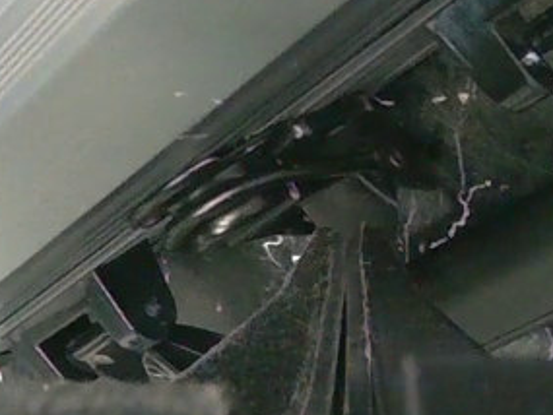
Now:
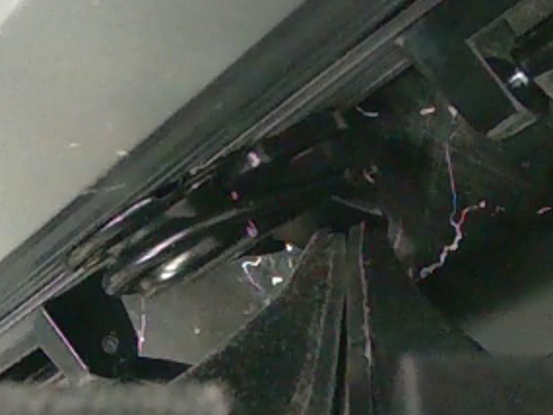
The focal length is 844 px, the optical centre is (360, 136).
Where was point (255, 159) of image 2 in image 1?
[298, 131]
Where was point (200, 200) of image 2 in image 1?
[252, 163]
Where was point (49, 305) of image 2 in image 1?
[100, 270]
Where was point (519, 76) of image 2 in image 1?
[530, 55]
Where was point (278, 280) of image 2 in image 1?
[293, 261]
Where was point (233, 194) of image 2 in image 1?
[279, 161]
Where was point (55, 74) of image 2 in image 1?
[173, 34]
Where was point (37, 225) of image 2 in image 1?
[137, 168]
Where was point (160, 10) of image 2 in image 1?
out of view
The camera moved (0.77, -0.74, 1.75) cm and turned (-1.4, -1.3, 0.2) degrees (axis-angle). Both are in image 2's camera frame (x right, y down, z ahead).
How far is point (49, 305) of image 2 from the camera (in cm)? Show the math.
In image 1: (100, 270)
Lens distortion: small
Without the rotation = (100, 270) rotated by (1.4, 1.3, -0.2) degrees = (122, 249)
Shift in x = 122 - 49 = 73 px
Pixels from centre = 122 - 360 = -238 px
Depth = (focal length * move right - pixels from centre * move ahead) / shift = (844 * 0.77 - (-238) * 1.75) / 73 = (649.88 - (-416.5)) / 73 = 1066.38 / 73 = 14.6 cm
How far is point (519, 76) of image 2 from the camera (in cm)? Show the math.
In image 1: (530, 55)
Lens distortion: small
Without the rotation = (530, 55) rotated by (1.4, 1.3, -0.2) degrees = (550, 33)
Shift in y = 33 - 76 = -43 px
Pixels from centre = 33 - 136 = -103 px
Depth = (focal length * move down - pixels from centre * move ahead) / shift = (844 * (-0.74) - (-103) * 1.75) / (-43) = (-624.56 - (-180.25)) / (-43) = -444.31 / (-43) = 10.3 cm
